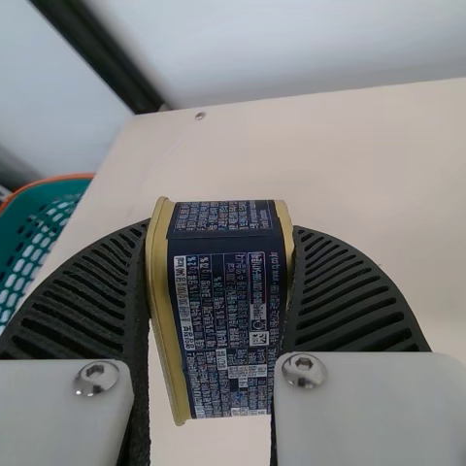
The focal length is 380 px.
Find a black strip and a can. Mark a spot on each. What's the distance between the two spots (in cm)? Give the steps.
Black strip: pixel (70, 16), depth: about 51.4 cm
Can: pixel (216, 254), depth: about 11.1 cm
Gap across the image: about 38.1 cm
Depth gap = 51.4 - 11.1 = 40.3 cm
Straight-line distance = sqrt(gap across the image^2 + depth gap^2) = sqrt(38.1^2 + 40.3^2) = 55.5 cm
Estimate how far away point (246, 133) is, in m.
0.496
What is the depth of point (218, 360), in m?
0.124
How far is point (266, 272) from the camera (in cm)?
11.2
